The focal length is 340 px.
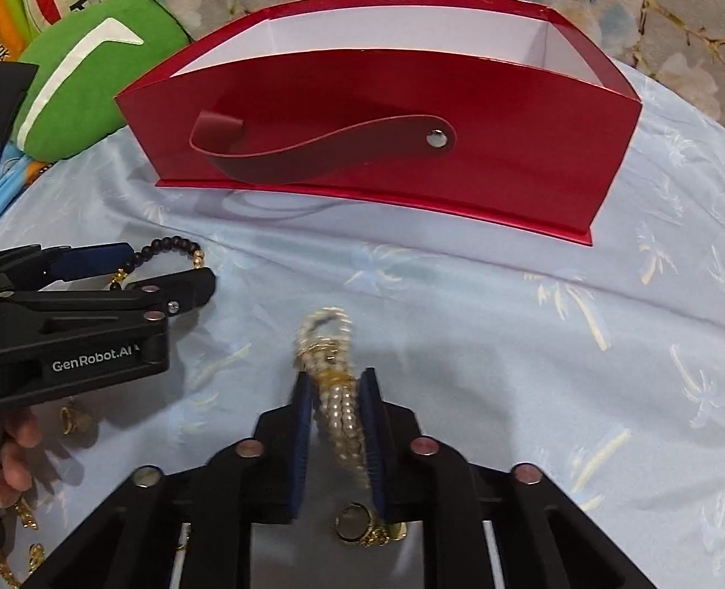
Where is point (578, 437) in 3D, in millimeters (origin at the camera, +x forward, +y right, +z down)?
(105, 85, 55)

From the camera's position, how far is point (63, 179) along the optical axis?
0.311 meters

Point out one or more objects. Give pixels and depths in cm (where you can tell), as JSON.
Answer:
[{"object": "gold ring", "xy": [353, 522]}, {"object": "red box", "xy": [378, 111], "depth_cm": 14.7}, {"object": "green cushion", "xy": [98, 73], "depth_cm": 31.6}, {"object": "pearl bracelet", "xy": [335, 387]}]

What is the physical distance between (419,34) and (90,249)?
36.3cm

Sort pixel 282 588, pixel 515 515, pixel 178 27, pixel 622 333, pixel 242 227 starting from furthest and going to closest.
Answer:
pixel 178 27 > pixel 242 227 > pixel 622 333 > pixel 282 588 > pixel 515 515

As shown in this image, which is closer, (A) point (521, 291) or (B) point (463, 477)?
(B) point (463, 477)

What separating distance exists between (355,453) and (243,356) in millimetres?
63

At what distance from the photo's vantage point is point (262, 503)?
0.062 metres

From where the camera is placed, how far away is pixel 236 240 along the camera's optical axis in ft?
0.597

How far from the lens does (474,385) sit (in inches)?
4.86

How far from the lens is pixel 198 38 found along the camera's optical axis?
1.316 feet

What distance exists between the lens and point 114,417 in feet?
0.398

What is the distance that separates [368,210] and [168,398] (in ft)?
0.468

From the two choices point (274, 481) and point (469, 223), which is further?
point (469, 223)

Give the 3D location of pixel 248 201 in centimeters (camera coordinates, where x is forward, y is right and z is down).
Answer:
(20.7, -7.3, -6.0)

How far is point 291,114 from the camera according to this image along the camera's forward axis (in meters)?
0.161

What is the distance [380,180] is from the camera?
0.610 feet

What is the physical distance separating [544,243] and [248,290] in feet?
0.516
